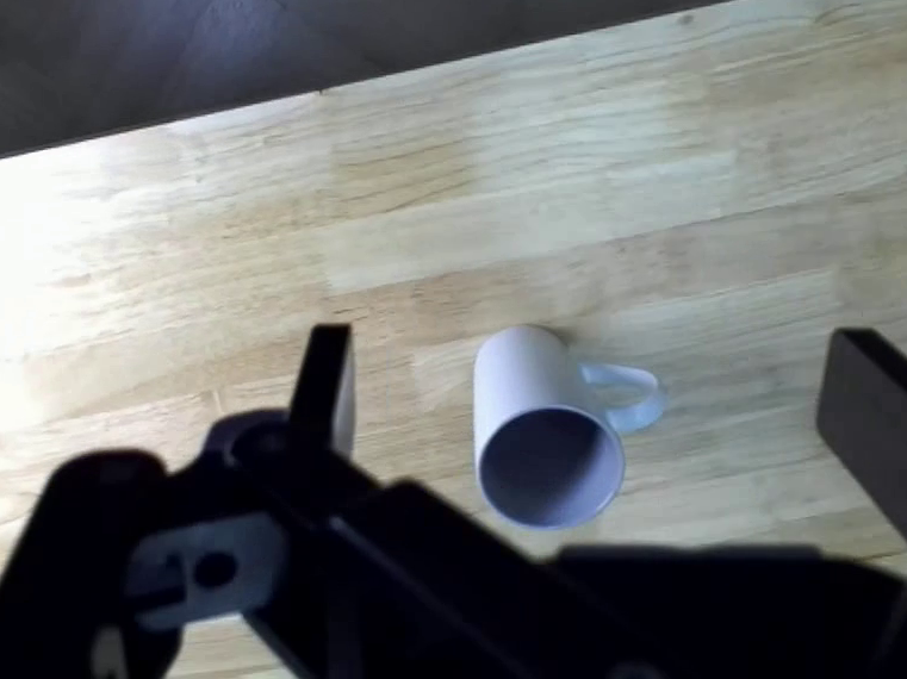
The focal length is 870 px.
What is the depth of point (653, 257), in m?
0.59
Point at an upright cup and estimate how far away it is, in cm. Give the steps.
Pixel: (530, 390)
Edge pixels: (510, 519), (578, 361)
Apparent size = √((578 − 510)² + (519 − 361)²) = 172 px
Physical size ≈ 10.6 cm
Distance from the camera = focal length × physical size / apparent size = 870 × 10.6 / 172 = 53.6 cm
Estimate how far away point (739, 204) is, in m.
0.58
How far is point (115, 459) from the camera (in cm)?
10.9
